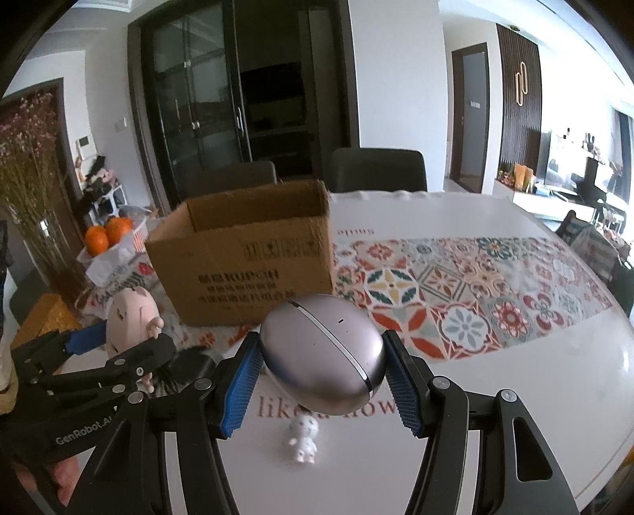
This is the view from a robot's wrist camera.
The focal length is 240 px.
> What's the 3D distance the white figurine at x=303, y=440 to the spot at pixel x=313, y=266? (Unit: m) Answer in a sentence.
As the crow flies, the white figurine at x=303, y=440 to the spot at pixel x=313, y=266 is 0.182 metres.
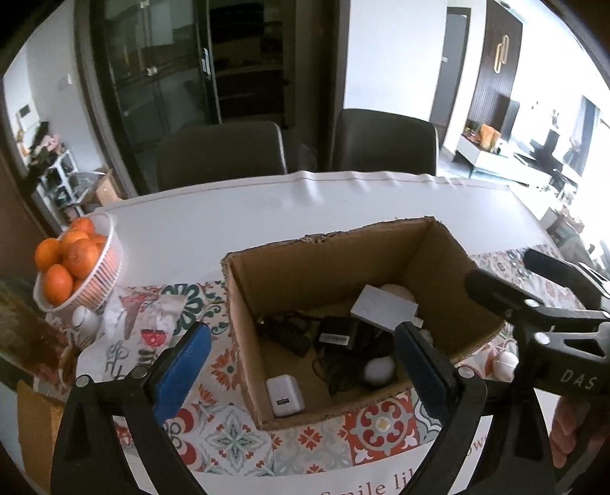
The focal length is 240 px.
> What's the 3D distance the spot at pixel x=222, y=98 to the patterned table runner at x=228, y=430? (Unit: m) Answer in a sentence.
As the crow flies, the spot at pixel x=222, y=98 to the patterned table runner at x=228, y=430 is 3.256 metres.
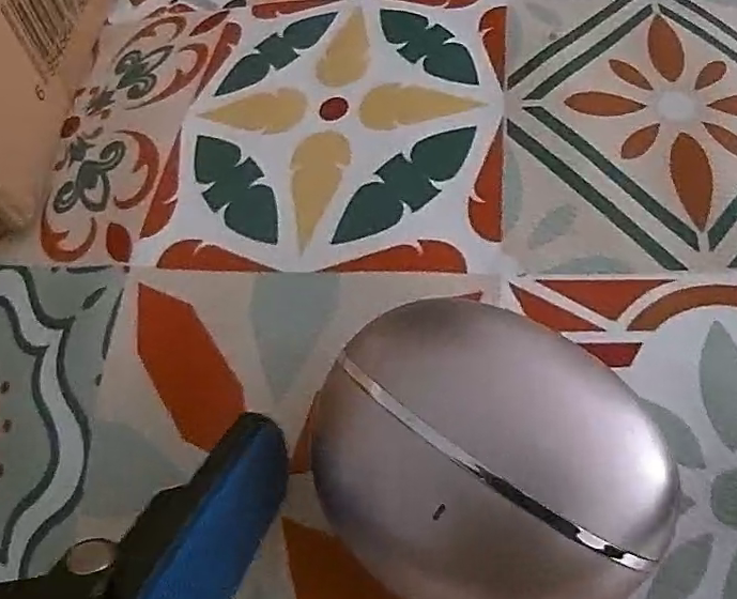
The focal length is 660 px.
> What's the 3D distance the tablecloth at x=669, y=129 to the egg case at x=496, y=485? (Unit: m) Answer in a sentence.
As the crow flies, the tablecloth at x=669, y=129 to the egg case at x=496, y=485 is 0.105 metres.
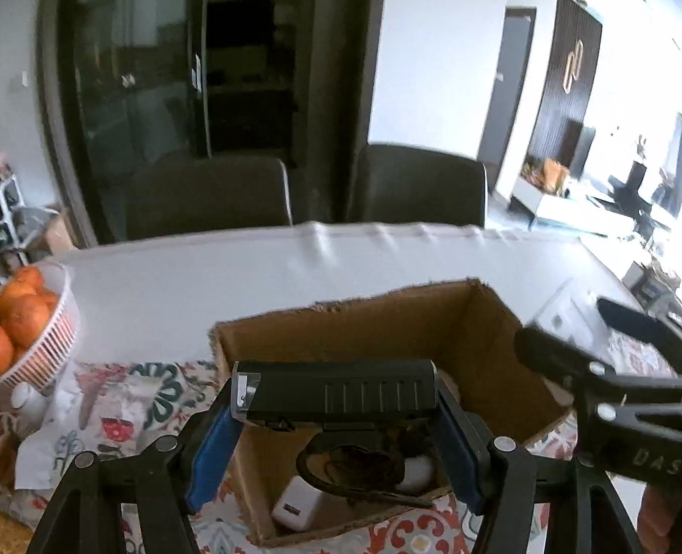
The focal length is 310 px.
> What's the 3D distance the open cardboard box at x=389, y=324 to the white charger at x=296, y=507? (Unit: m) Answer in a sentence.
As the crow flies, the open cardboard box at x=389, y=324 to the white charger at x=296, y=507 is 0.178 metres.
